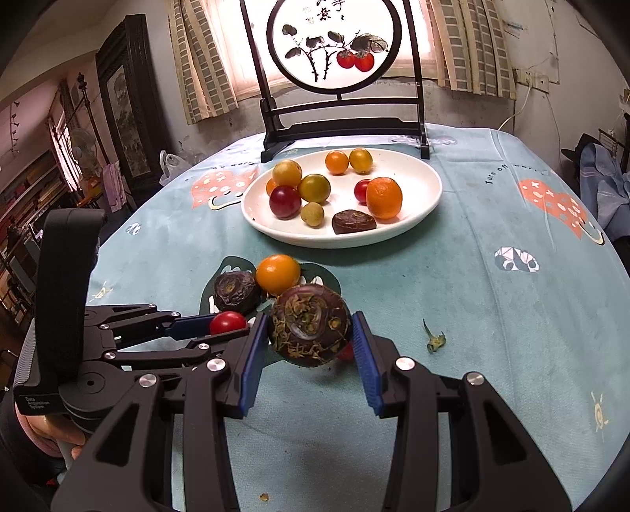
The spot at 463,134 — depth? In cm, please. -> 45.7 cm
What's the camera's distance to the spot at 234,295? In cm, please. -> 19.6 cm
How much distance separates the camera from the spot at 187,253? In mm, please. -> 291 mm
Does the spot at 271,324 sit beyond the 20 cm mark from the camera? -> no
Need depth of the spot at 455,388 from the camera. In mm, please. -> 66 mm
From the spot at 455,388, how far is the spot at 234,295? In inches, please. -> 6.9 in
